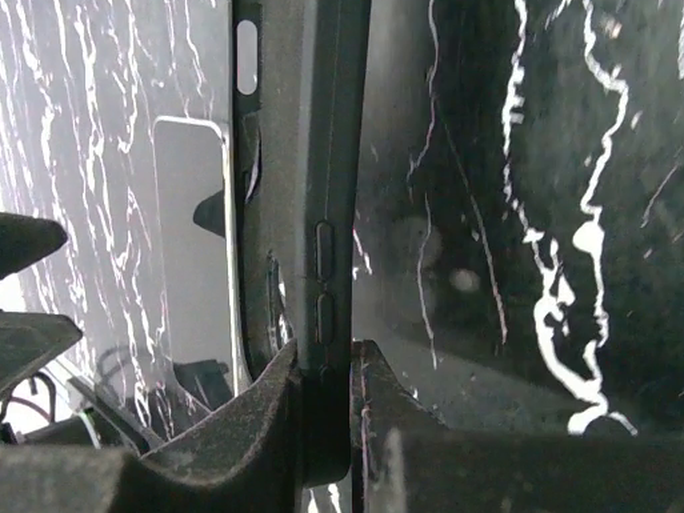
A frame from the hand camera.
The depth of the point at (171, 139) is 29.4 centimetres.
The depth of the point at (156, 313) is 36.1 centimetres.
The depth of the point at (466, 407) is 17.3 centimetres.
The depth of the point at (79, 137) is 40.5 centimetres.
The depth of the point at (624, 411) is 13.4 centimetres.
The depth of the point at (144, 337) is 38.9 centimetres.
